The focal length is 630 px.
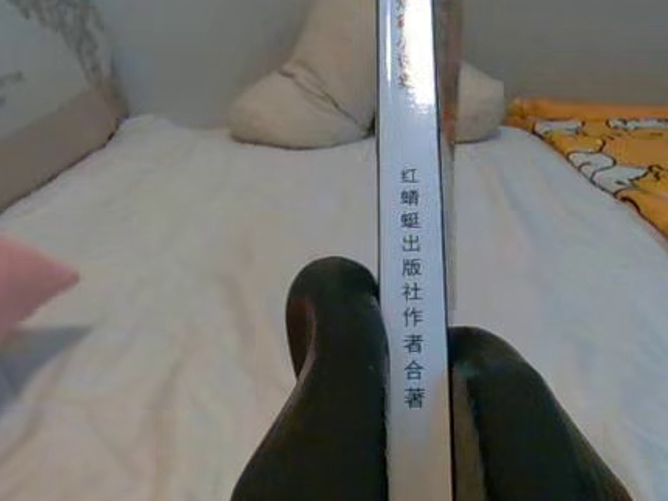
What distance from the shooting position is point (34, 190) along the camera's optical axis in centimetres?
88.2

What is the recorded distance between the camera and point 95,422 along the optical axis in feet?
1.342

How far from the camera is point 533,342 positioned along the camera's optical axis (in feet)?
1.601

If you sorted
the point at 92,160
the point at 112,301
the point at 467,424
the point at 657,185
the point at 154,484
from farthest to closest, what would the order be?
1. the point at 92,160
2. the point at 657,185
3. the point at 112,301
4. the point at 154,484
5. the point at 467,424

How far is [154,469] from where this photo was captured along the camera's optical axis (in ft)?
1.203

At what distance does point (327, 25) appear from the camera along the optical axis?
1075mm

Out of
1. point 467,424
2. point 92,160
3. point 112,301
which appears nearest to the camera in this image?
point 467,424

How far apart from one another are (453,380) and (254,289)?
511 millimetres

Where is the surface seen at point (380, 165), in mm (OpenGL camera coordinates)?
(7, 13, -99)

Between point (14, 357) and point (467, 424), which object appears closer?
point (467, 424)

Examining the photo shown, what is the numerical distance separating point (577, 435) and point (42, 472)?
37.5 centimetres

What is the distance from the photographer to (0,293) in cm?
41.6

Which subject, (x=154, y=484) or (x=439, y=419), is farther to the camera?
(x=154, y=484)

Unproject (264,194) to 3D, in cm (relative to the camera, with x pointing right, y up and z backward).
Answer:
(-9.0, 7.1, -83.6)

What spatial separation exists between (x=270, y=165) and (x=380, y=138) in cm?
86.3

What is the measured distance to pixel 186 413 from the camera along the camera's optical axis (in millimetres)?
415

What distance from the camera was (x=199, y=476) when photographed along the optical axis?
36.0 cm

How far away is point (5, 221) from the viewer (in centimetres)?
76.6

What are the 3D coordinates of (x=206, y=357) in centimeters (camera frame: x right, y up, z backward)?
(-9.5, -8.2, -47.8)

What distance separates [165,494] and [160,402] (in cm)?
8.8

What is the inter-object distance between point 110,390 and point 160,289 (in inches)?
6.23

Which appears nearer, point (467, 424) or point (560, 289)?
point (467, 424)

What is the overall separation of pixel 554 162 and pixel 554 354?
0.547 m
